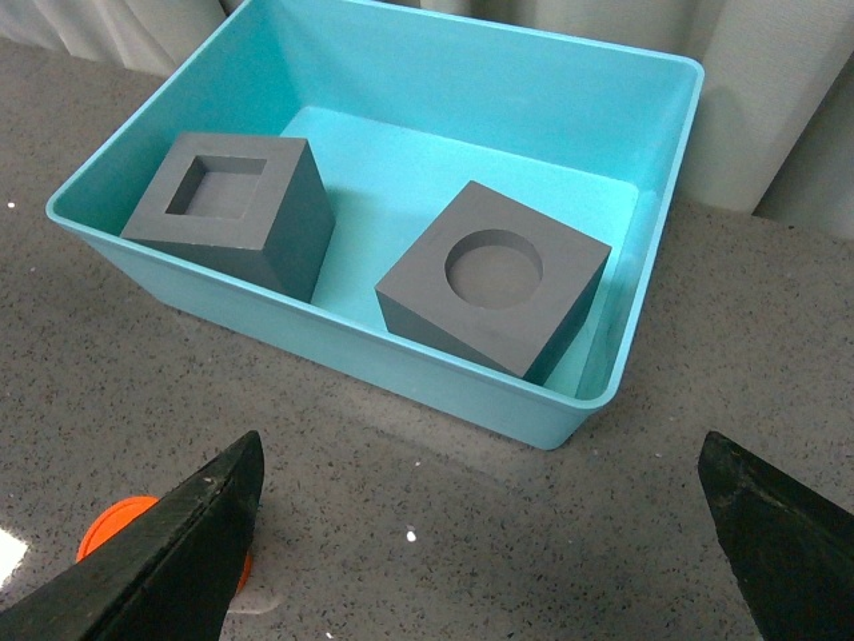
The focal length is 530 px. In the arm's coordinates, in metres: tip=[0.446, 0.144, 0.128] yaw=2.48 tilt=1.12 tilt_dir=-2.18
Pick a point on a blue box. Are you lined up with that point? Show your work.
Blue box: pixel (414, 103)
Where the gripper would land, going straight down: (479, 598)
Error right in the picture ~ -0.038 m
Error up in the picture ~ 0.350 m
Picture right, in the arm's axes = (cos(yaw), sin(yaw)) = (cos(2.48), sin(2.48)) = (-0.789, 0.614)
Picture up, in the arm's axes = (-sin(yaw), cos(yaw)) = (-0.614, -0.789)
Move = error right * picture right + error up * picture up = -0.038 * (-0.789, 0.614) + 0.350 * (-0.614, -0.789) = (-0.185, -0.299) m
New position = tip + move = (0.446, 0.144) + (-0.185, -0.299) = (0.261, -0.155) m
Length of the move = sqrt((-0.185)**2 + (-0.299)**2) = 0.352 m
Lined up (within 0.02 m)? 0.352 >= 0.02, so no
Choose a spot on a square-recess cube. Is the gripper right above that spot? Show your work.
Square-recess cube: pixel (235, 206)
Where the gripper would land, going straight down: (479, 598)
Error right in the picture ~ -0.142 m
Error up in the picture ~ 0.206 m
Picture right, in the arm's axes = (cos(yaw), sin(yaw)) = (cos(2.48), sin(2.48)) = (-0.789, 0.614)
Picture up, in the arm's axes = (-sin(yaw), cos(yaw)) = (-0.614, -0.789)
Move = error right * picture right + error up * picture up = -0.142 * (-0.789, 0.614) + 0.206 * (-0.614, -0.789) = (-0.014, -0.250) m
New position = tip + move = (0.446, 0.144) + (-0.014, -0.250) = (0.432, -0.106) m
Length of the move = sqrt((-0.014)**2 + (-0.250)**2) = 0.250 m
Lined up (within 0.02 m)? 0.250 >= 0.02, so no
